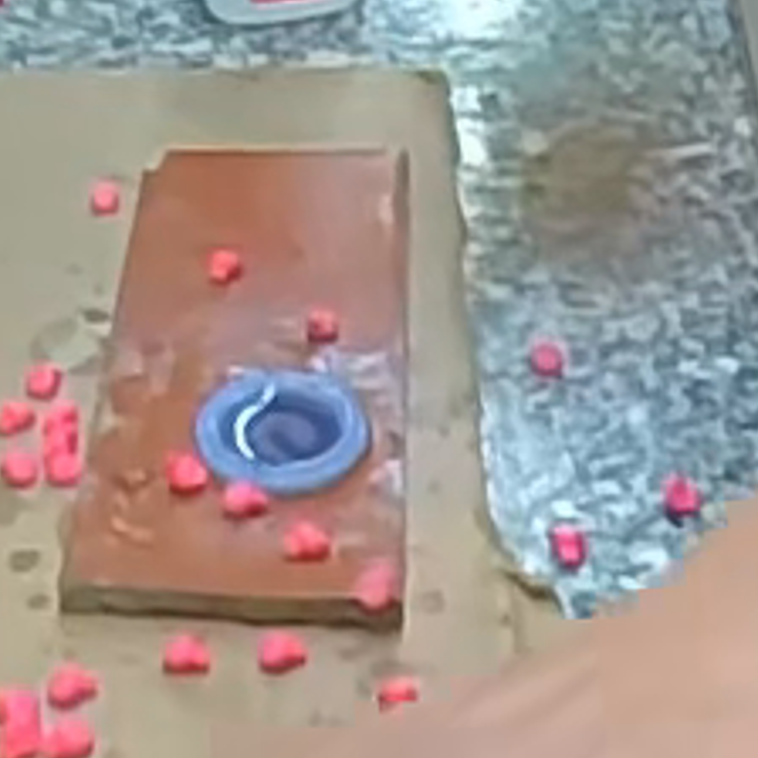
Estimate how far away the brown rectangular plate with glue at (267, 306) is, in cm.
37.9
